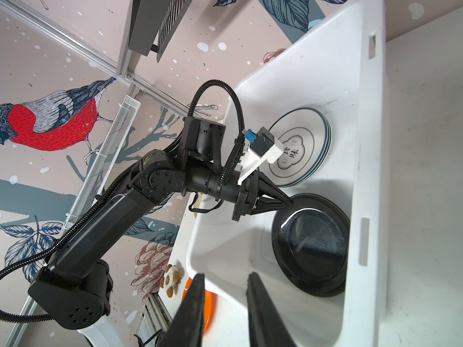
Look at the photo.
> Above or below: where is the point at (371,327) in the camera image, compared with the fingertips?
below
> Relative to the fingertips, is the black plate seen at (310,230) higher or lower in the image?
higher
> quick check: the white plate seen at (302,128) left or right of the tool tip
right
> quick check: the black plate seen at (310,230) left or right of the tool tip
right
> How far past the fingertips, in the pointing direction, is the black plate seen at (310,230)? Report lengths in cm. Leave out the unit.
20.0
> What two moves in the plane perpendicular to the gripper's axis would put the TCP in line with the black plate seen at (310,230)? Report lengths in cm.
right: 15.3, then down: 15.6
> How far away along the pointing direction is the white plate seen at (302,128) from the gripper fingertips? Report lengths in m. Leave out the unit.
0.367
